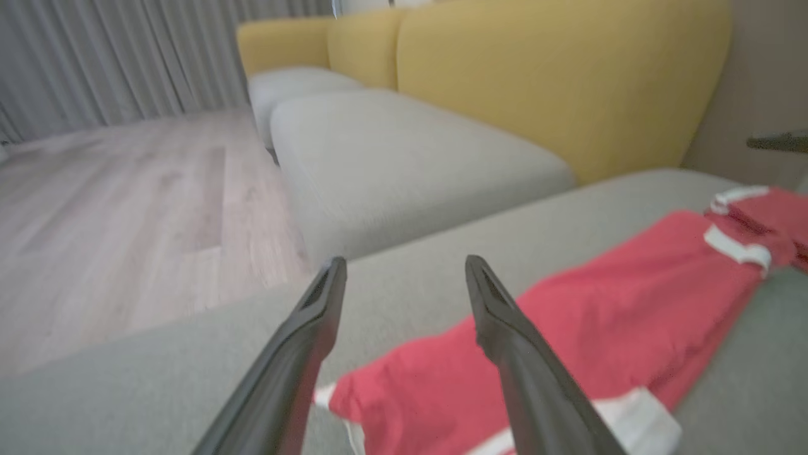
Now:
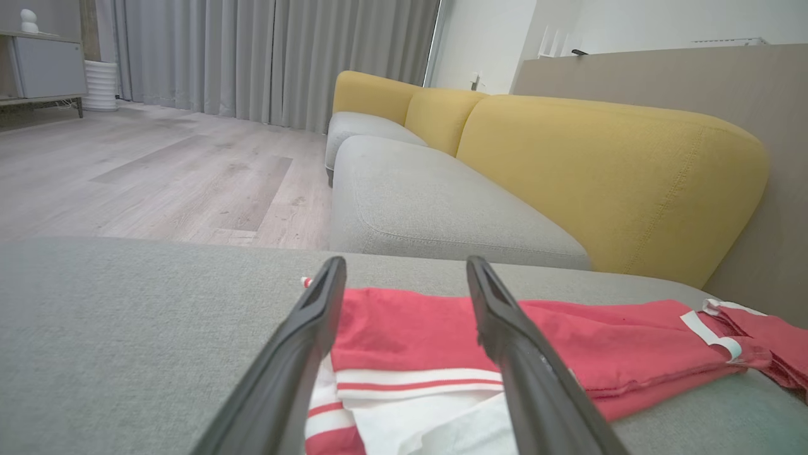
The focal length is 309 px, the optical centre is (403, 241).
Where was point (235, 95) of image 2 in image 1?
[132, 93]
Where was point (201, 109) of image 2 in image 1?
[102, 122]
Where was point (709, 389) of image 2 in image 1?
[748, 306]
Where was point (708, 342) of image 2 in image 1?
[739, 261]
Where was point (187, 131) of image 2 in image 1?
[98, 155]
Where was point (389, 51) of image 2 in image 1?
out of view
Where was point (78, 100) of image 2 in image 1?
out of view
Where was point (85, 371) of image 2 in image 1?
out of view
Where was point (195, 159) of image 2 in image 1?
[120, 185]
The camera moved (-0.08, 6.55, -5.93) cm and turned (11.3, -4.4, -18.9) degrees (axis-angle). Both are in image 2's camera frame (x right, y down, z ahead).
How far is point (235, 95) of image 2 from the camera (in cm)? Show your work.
In image 1: (132, 93)
Lens distortion: too large to triangulate
Depth ≈ 299.4 cm
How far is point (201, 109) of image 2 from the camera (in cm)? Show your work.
In image 1: (102, 122)
Lens distortion: too large to triangulate
Depth ≈ 297.7 cm
